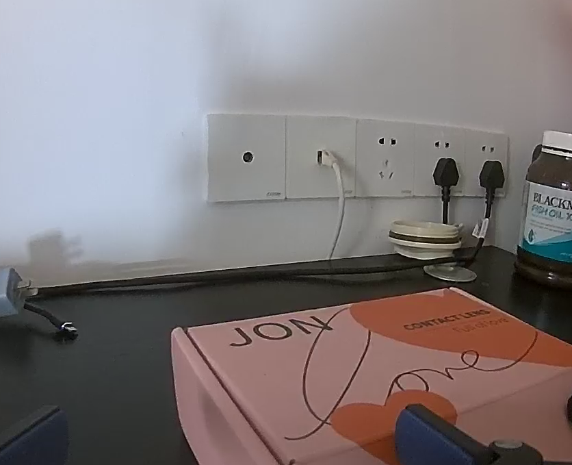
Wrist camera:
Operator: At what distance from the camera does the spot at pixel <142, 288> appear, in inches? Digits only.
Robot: 18.0
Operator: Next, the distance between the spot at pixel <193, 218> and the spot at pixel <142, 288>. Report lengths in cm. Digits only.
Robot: 9.6
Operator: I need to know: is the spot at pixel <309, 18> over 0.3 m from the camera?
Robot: yep
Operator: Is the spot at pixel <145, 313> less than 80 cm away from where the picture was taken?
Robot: yep
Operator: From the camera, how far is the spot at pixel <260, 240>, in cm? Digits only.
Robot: 54.7
